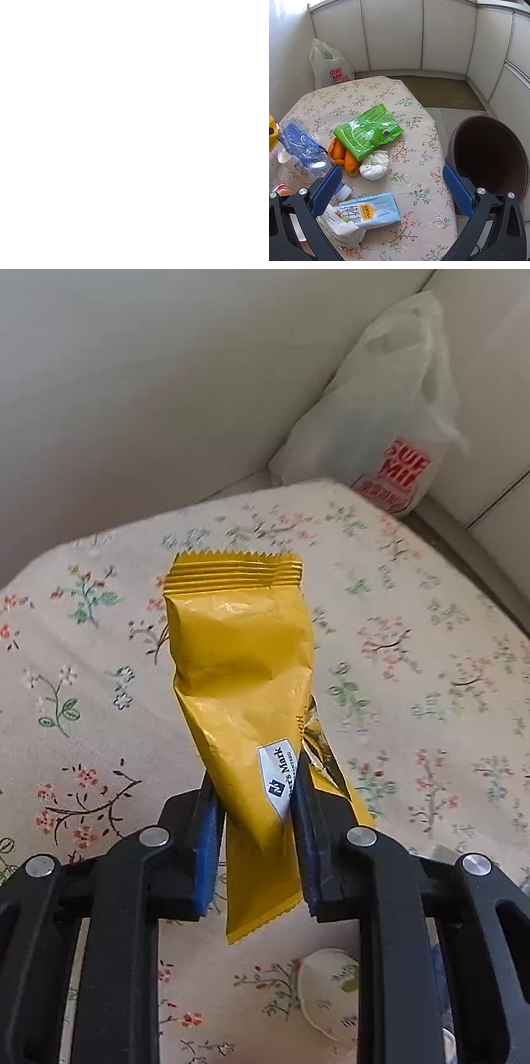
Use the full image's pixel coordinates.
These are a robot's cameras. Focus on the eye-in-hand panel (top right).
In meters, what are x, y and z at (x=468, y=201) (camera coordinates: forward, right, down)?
(0.062, 0.045, 0.046)

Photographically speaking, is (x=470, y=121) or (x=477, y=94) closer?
(x=470, y=121)

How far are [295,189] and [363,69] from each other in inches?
37.25

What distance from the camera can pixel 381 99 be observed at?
37.2 cm

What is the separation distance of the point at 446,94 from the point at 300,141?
86.6 cm

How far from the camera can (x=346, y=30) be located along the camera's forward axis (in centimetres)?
59.9

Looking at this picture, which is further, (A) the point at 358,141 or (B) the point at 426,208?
(A) the point at 358,141

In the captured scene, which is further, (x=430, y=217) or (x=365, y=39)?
(x=365, y=39)

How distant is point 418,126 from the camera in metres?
0.302

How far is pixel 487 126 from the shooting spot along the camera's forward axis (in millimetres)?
289

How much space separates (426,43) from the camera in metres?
0.712

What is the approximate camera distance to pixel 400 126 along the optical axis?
0.287 meters

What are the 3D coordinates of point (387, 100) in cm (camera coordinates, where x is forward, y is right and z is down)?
(36.6, -3.7, -9.1)

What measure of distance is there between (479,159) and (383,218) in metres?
0.393

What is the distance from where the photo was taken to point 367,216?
0.493 ft

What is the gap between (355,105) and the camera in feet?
1.165

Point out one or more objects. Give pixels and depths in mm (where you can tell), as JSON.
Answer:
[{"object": "brown trash bin", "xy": [491, 159], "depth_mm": 331}, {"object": "paper cup", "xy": [286, 159]}, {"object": "white plastic bag", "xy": [331, 68], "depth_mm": 660}, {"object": "blue label", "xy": [303, 148], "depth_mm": 167}, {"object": "light blue milk carton", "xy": [371, 211], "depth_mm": 157}, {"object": "white crumpled tissue", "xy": [375, 164], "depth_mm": 215}]

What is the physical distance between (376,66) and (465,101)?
0.720 m
